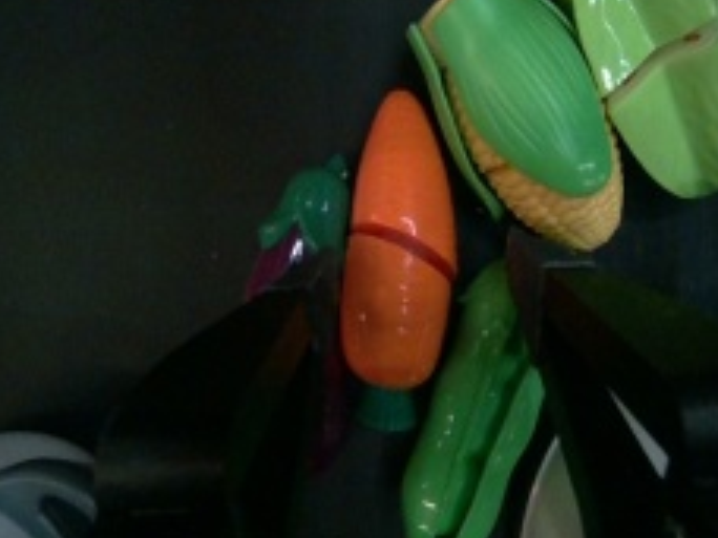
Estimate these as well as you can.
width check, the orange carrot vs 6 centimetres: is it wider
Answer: nope
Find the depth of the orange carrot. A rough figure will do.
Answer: 15 centimetres
